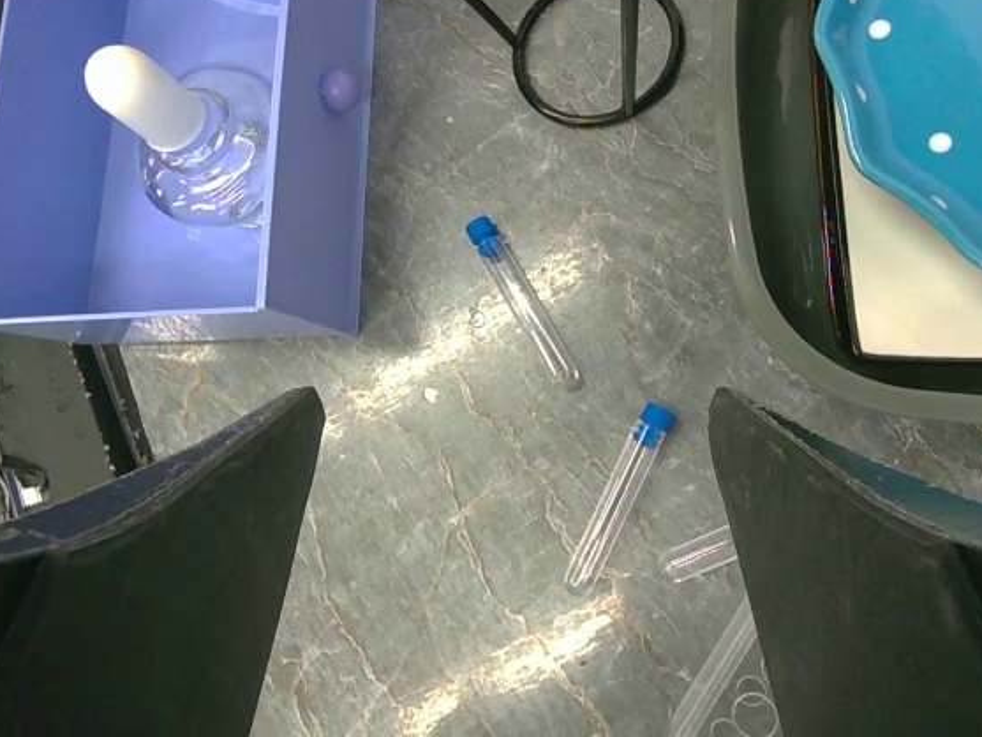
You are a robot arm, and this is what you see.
Question: How should I move, left or right, to get my gripper in line with the light-blue tray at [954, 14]?
Answer: Aligning the TCP with the light-blue tray requires a shift to the right.

